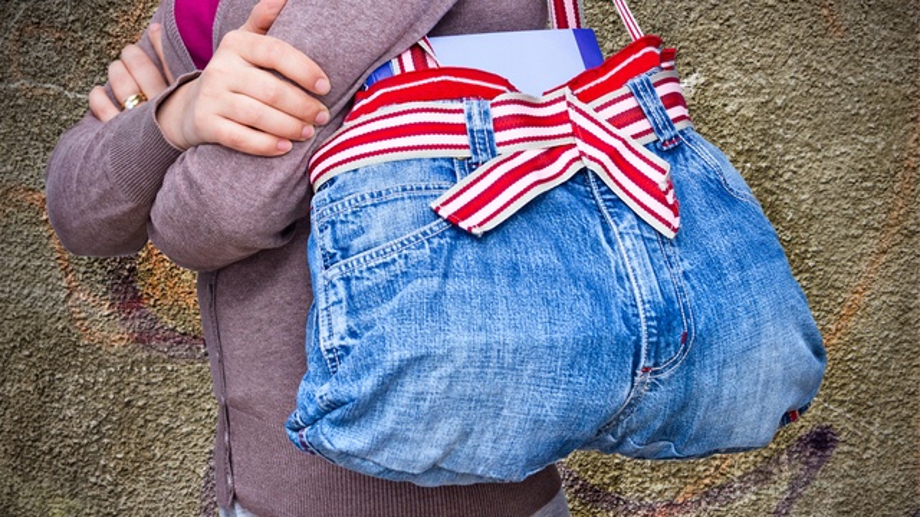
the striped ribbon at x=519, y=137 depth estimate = 38.4 inches.
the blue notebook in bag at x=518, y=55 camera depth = 40.6 inches.
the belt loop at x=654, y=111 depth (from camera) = 40.2 inches.
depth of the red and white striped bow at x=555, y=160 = 38.6 inches.
